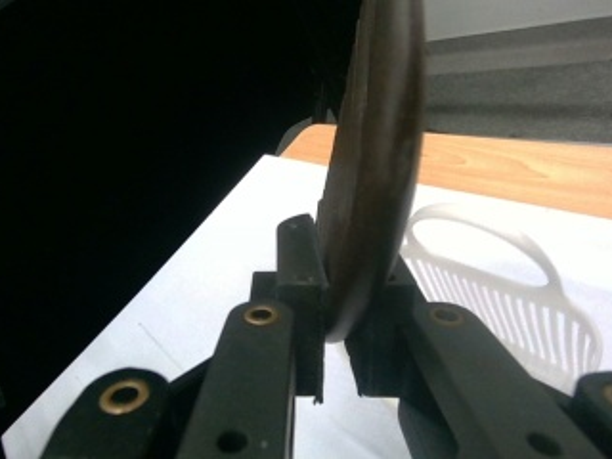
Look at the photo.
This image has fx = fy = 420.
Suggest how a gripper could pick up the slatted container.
Close the fingers around its looped handle and lift gently.
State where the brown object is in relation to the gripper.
The brown object is between the gripper's fingers.
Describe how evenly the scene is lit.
The lighting is uneven, with a bright tabletop and a nearly black area on the left.
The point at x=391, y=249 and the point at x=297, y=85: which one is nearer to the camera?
the point at x=391, y=249
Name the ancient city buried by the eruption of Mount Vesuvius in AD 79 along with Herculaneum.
Pompeii
